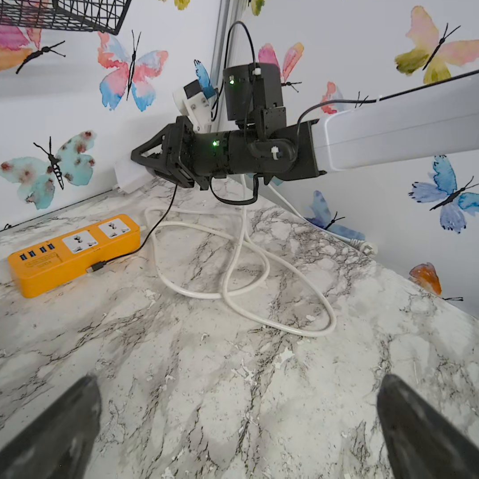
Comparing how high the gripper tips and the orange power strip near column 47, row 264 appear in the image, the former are lower.
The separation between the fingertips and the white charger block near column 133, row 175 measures 37 centimeters.
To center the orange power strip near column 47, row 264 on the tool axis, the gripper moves 22 centimeters left and 12 centimeters down.
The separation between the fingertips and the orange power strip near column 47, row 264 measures 34 centimeters.
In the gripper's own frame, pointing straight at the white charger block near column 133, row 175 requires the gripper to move down.
